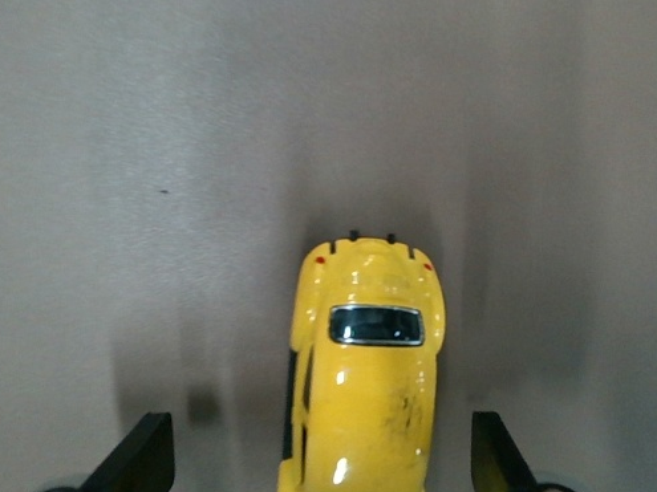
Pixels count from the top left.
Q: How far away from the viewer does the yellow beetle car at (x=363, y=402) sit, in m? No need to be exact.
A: 0.13 meters.
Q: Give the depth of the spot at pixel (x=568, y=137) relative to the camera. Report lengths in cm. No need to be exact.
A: 16 centimeters.
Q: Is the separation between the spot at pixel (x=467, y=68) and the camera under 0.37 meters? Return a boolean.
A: True
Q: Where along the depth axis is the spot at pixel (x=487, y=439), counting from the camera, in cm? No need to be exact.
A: 13 centimeters.
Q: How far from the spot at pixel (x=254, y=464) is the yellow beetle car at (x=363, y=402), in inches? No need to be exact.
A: 2 inches.
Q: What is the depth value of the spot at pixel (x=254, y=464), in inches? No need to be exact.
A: 7 inches.
